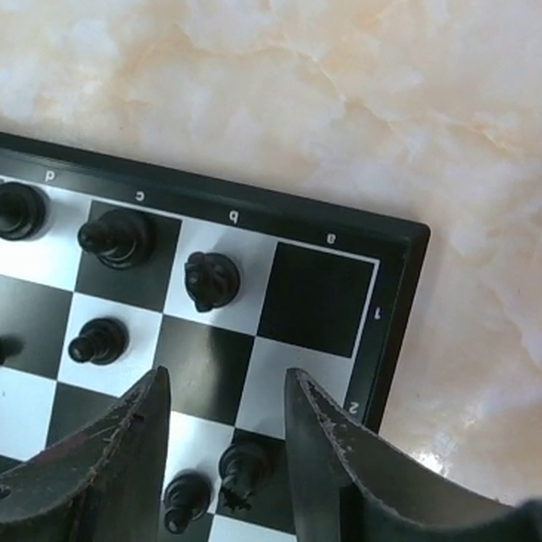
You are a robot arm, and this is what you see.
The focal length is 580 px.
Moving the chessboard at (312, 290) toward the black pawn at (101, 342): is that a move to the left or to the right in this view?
left
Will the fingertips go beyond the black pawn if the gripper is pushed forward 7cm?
yep
